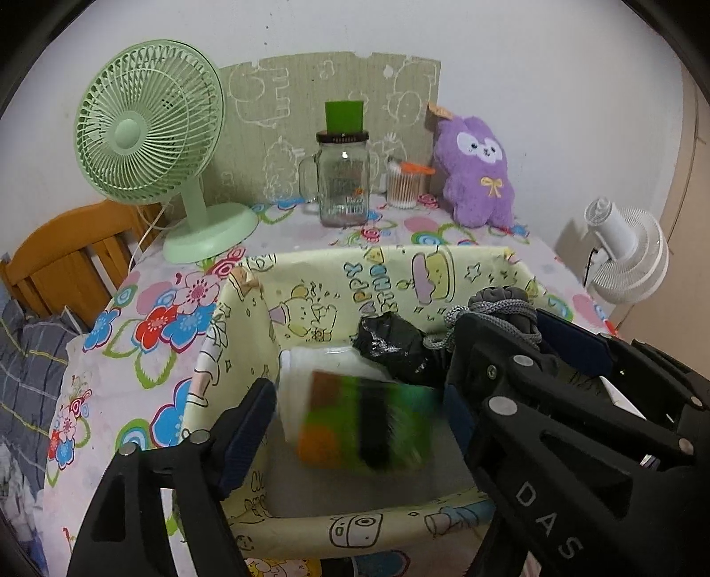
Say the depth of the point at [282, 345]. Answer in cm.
20.7 cm
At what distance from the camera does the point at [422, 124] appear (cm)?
41.0 cm
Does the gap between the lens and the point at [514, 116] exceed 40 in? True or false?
false
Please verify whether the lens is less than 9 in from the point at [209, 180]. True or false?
false
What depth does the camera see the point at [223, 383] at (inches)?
4.6 in
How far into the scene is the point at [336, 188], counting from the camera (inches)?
13.8 in
